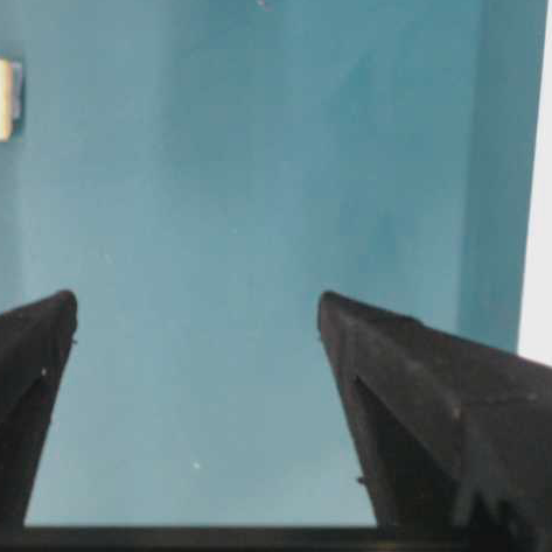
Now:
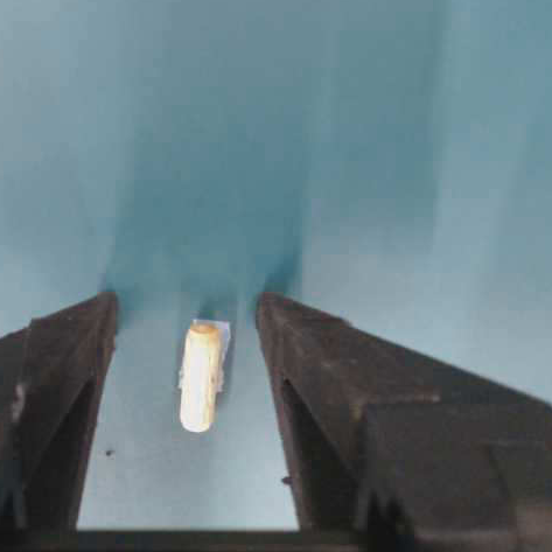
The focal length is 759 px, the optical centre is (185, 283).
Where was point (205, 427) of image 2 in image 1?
[3, 140]
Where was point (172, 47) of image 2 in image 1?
out of view
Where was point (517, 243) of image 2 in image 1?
[213, 18]
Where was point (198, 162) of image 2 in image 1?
out of view
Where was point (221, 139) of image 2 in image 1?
out of view
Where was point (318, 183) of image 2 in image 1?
out of view
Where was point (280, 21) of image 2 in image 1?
out of view
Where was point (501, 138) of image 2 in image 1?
out of view
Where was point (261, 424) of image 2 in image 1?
[50, 152]
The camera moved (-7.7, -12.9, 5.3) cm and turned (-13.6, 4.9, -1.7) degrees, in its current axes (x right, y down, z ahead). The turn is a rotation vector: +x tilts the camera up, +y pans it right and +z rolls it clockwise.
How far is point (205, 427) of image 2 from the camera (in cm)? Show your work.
Same point in image 1: (3, 140)
Lens distortion: small
Corrected for the turn = (3, 140) rotated by (13.6, -4.9, 1.7) degrees = (-78, -73)
Shift in y = -73 − 427 = -500 px
Pixels from centre = -73 − 283 = -356 px
Depth = (focal length × move down − pixels from centre × move ahead) / shift = (759 × (-12.9) − (-356) × 5.3) / (-500) = (-9791.1 − (-1886.8)) / (-500) = -7904.3 / (-500) = 15.8 cm
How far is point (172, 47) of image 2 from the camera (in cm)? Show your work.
Same point in image 1: out of view, so can't triangulate
Estimated depth ≈ 13.9 cm
